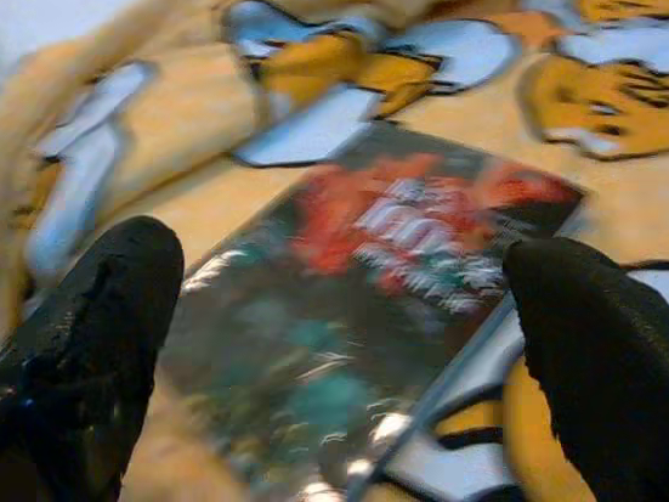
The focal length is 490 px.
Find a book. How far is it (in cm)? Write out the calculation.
Position in the image: (321, 325)
Edges: (217, 449), (470, 148)
Span in pixels = sqrt((470 - 217)**2 + (449 - 148)**2) = 393 px
Actual span ~ 20.5 cm
Depth = focal length * actual span / span in pixels = 490 * 20.5 / 393 = 25.6 cm
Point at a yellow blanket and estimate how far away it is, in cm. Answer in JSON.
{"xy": [531, 40], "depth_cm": 39.9}
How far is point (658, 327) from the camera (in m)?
0.066
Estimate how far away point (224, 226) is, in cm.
29.7
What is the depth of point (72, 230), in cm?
30.3
